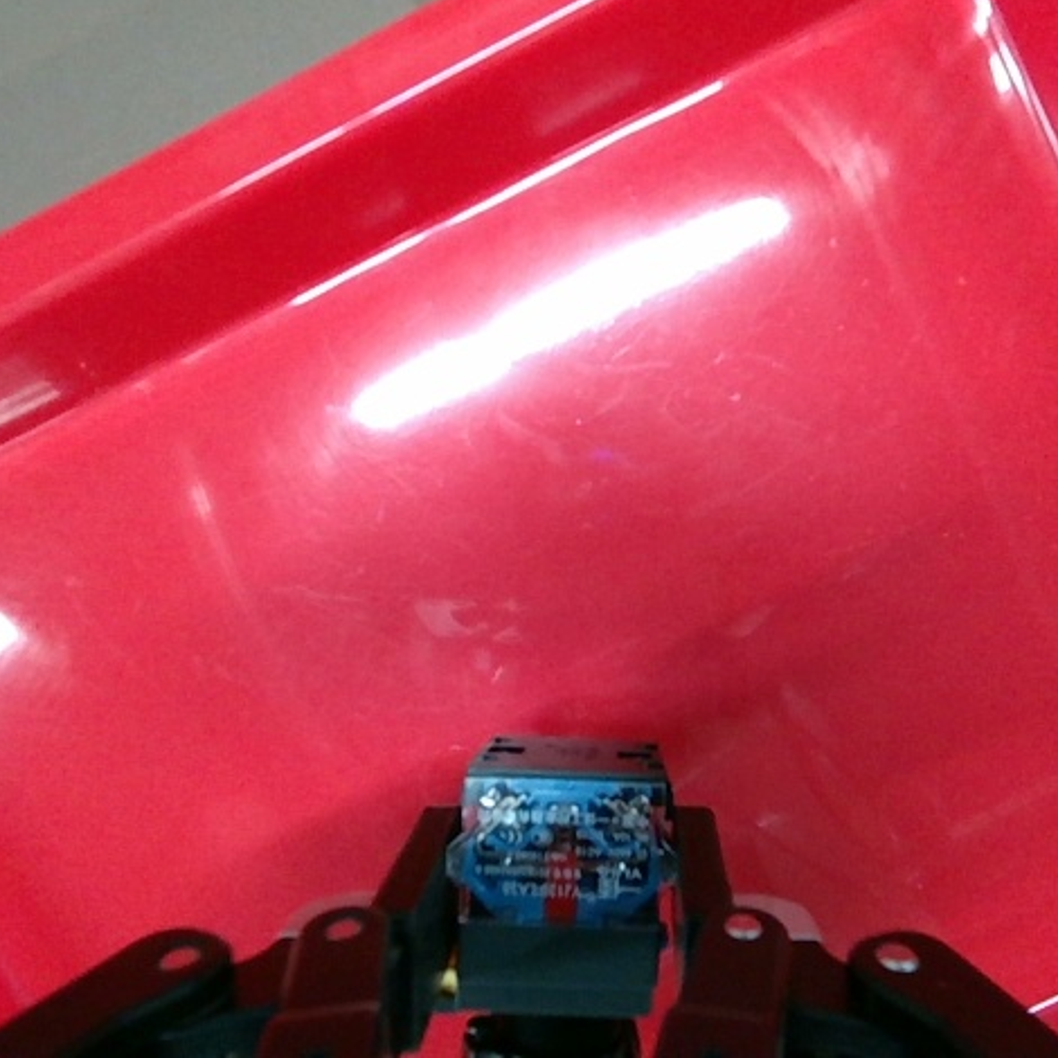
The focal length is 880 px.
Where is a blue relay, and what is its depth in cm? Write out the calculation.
Pixel: (563, 843)
Edge pixels: (462, 830), (669, 830)
Size in pixels = 669 − 462 = 207 px
Real size ≈ 3.3 cm
Distance = focal length × real size ÷ size in pixels = 880 × 3.3 ÷ 207 = 14.0 cm
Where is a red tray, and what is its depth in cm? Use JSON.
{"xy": [788, 381], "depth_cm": 18.3}
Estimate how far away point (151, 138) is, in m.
0.180
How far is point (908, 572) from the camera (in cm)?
18.8
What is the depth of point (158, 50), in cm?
17.8
